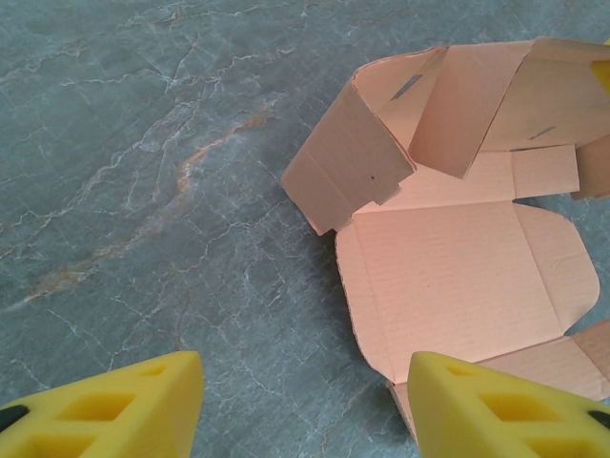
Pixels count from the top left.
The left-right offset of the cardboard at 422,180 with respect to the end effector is 7.8 centimeters to the right.
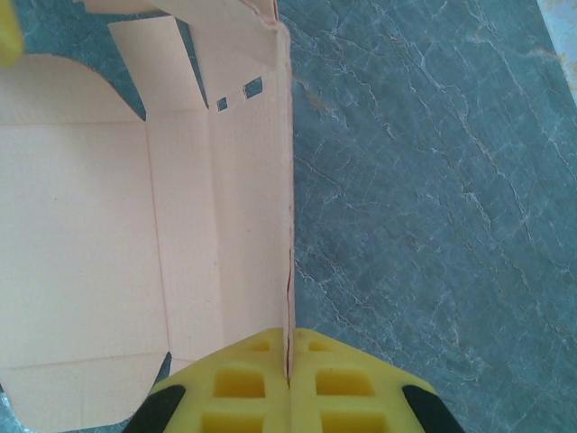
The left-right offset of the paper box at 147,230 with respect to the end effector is 8.5 centimeters to the left.
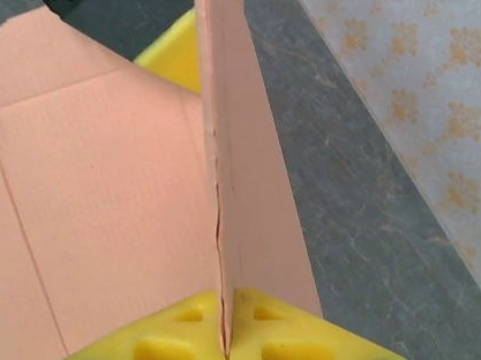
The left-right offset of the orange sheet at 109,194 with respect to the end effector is 5.4 centimeters to the left.
